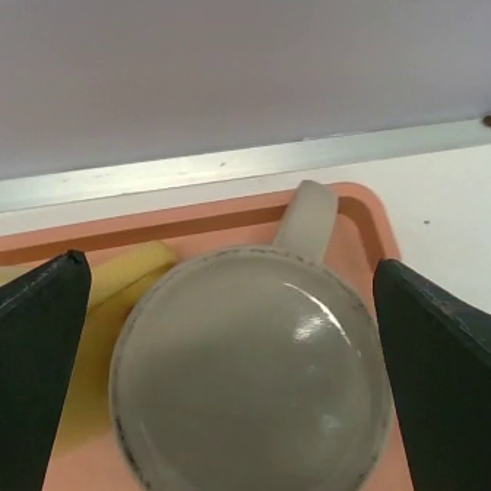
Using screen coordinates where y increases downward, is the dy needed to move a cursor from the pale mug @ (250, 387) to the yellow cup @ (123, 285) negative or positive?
Negative.
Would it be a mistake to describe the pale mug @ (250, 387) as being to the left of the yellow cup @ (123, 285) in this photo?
Yes.
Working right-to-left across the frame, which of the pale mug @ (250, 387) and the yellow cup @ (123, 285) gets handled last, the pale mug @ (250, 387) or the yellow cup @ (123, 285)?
The yellow cup.
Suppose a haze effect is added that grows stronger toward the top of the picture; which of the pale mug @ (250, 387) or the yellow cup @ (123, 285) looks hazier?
The yellow cup.
